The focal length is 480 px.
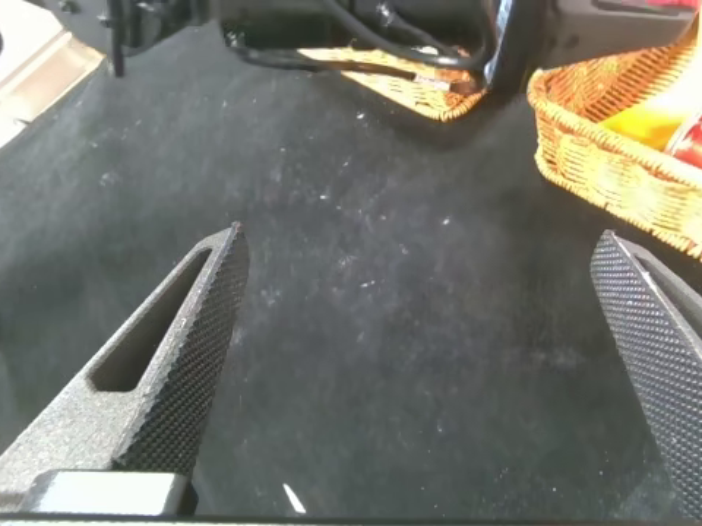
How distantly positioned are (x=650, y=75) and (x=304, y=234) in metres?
0.279

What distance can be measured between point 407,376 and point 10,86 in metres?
2.406

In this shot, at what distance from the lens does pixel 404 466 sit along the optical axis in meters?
0.274

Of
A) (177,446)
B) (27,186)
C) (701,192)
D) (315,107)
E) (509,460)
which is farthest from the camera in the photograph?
(27,186)

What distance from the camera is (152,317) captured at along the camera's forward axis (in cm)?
10.5

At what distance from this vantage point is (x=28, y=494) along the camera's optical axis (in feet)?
0.232

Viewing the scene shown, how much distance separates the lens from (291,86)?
510 millimetres

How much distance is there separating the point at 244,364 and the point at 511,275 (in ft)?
0.660

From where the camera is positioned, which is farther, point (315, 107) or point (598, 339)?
point (315, 107)

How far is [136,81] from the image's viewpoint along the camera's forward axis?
0.654 m

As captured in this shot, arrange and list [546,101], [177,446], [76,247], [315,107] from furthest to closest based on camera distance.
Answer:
[76,247], [315,107], [546,101], [177,446]

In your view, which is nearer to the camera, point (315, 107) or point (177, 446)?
point (177, 446)

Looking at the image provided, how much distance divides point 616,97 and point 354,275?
0.221 meters

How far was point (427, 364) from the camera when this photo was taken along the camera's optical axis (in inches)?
11.75

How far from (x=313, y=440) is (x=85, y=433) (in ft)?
0.794

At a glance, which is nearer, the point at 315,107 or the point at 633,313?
the point at 633,313

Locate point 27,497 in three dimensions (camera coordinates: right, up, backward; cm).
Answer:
(-4.6, -3.4, -7.1)

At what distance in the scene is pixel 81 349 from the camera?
0.435m

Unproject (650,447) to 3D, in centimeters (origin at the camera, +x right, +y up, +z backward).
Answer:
(15.1, -9.4, -22.7)

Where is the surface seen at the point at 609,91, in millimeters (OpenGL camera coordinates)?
(178, 118, -314)

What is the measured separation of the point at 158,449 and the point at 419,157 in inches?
13.24

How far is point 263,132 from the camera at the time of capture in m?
0.488

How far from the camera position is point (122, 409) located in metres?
0.084
